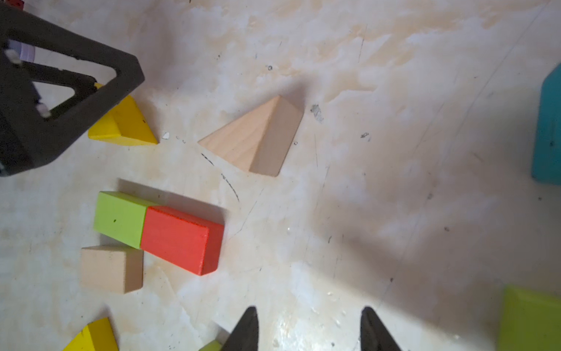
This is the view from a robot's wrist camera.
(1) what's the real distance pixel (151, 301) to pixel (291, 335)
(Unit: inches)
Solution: 4.7 in.
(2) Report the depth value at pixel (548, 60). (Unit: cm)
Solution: 9.7 cm.
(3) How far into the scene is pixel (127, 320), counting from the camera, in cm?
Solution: 21.0 cm.
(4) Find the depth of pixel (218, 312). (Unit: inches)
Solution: 6.6 in.
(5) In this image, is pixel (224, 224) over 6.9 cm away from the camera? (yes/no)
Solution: Yes.
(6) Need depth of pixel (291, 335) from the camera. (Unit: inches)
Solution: 5.5 in.
